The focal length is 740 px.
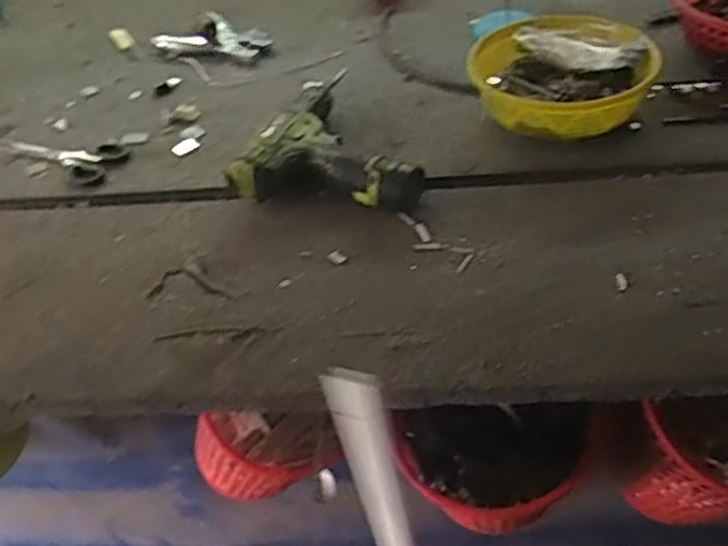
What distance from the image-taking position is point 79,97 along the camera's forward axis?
942mm

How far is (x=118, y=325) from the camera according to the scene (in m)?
0.665

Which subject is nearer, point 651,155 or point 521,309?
point 521,309

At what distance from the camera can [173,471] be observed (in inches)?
49.65

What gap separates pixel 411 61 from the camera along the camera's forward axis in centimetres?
93.4

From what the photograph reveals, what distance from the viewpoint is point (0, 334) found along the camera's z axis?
66.7 centimetres

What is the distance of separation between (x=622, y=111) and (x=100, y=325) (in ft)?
1.752

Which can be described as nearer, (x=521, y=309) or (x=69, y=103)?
(x=521, y=309)

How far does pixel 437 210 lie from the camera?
72.9 centimetres

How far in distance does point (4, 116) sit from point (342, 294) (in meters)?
0.540

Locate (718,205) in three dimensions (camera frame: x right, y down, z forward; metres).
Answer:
(0.332, -0.063, 0.690)

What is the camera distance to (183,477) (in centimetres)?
127.0

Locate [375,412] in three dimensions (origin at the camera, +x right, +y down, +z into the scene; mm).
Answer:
(6, 71, 375)

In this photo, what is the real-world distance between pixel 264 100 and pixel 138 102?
0.514ft

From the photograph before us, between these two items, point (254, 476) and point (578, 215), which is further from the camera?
point (254, 476)

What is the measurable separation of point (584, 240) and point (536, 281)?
0.071 m

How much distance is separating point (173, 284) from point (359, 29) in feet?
1.613

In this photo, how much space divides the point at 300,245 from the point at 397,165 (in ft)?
0.390

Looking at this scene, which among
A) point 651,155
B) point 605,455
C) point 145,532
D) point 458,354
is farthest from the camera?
point 145,532

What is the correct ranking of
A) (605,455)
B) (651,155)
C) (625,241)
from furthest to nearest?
(605,455), (651,155), (625,241)

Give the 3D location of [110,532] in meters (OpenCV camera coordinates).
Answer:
(-0.475, 0.487, 1.392)

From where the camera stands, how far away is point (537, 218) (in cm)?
70.3

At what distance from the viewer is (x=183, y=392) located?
60.9 cm
